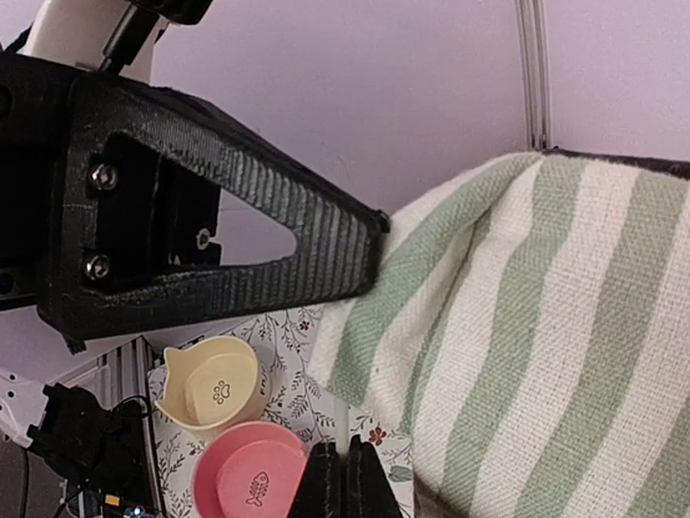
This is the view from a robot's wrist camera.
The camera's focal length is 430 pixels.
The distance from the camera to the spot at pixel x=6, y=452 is 48 cm.
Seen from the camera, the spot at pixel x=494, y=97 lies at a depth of 61 cm.
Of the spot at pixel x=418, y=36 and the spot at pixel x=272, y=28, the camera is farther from the spot at pixel x=418, y=36.
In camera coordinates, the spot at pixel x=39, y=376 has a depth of 56 cm.
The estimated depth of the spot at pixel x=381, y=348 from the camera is 8 cm.
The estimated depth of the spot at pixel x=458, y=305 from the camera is 7 cm.
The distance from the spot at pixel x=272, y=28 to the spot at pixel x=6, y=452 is 74 cm.
